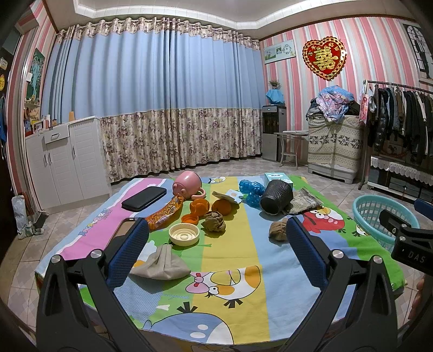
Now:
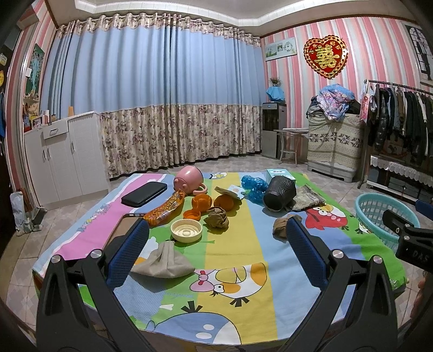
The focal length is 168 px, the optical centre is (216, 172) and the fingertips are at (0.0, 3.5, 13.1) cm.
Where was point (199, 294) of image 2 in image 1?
[194, 295]
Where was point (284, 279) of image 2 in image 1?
[278, 281]
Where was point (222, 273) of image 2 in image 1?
[217, 275]
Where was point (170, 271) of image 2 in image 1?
[166, 274]
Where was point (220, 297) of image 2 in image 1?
[214, 298]
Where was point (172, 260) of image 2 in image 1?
[169, 263]
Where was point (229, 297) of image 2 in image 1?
[223, 298]
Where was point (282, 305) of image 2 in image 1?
[275, 307]
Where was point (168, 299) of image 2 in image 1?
[165, 300]
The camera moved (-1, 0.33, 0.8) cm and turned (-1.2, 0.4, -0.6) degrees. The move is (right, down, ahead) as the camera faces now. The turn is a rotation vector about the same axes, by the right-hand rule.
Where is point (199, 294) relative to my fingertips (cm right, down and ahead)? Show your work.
Match in image 1: (194, 295)
Lens distortion: too large to triangulate
Depth by eye ~ 17.0 cm
Right of the camera ~ -2.2 cm
Down from the camera ~ 15.4 cm
Offset = (right, down, depth) - fingertips = (-2.2, 15.4, 17.0) - (0.0, 3.5, 13.1) = (-2.2, 11.9, 3.9) cm
If I closed now, would that point be between the fingertips? no
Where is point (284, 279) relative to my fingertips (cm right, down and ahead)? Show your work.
Match in image 1: (278, 281)
Lens distortion: too large to triangulate
Depth by eye ~ 18.4 cm
Right of the camera ~ 9.4 cm
Down from the camera ~ 14.8 cm
Offset = (right, down, depth) - fingertips = (9.4, 14.8, 18.4) - (0.0, 3.5, 13.1) = (9.4, 11.3, 5.3) cm
If I closed now, would that point be between the fingertips? no
